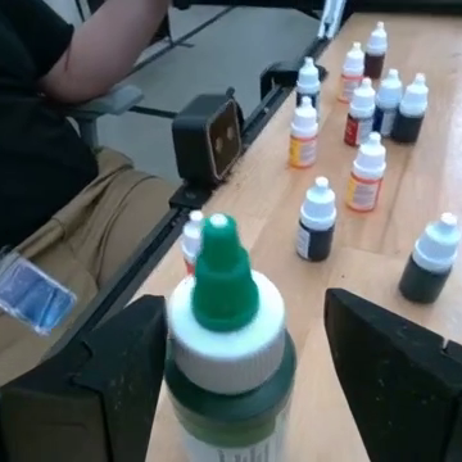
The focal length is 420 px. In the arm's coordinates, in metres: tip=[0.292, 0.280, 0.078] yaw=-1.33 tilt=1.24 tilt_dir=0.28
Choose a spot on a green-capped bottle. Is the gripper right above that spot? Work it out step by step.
Green-capped bottle: pixel (225, 347)
Where the gripper would land: (259, 445)
Error right in the image ≈ -0.006 m
Error up in the image ≈ -0.020 m (measured in the arm's xy plane; from this camera angle, the point appears above the landing spot)
Image right, in the arm's axes = (cos(yaw), sin(yaw)) = (cos(-1.33), sin(-1.33)) = (0.238, -0.971)
Image up, in the arm's axes = (-sin(yaw), cos(yaw)) = (0.971, 0.238)
Move = error right · image right + error up · image up = -0.006 · (0.238, -0.971) + (-0.020) · (0.971, 0.238) = (-0.021, 0.001) m
Target = tip + move = (0.292, 0.280) + (-0.021, 0.001) = (0.271, 0.281) m
Length of the move = √((-0.021)² + 0.001²) = 0.021 m
Lined up (within 0.02 m)? 0.021 ≥ 0.02, so no
